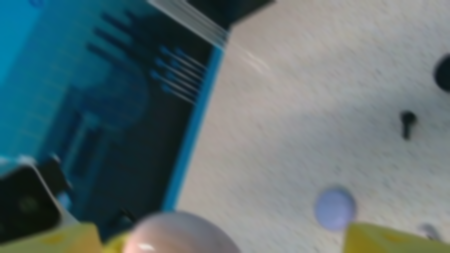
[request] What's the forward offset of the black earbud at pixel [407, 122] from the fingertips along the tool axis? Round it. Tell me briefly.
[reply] 10 inches forward.
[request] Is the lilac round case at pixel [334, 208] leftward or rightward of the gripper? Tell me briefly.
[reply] Right, judging by the image.
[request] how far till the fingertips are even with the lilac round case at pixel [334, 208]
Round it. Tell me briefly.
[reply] Something like 8 inches.
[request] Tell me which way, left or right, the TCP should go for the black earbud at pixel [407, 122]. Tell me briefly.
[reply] The answer is right.
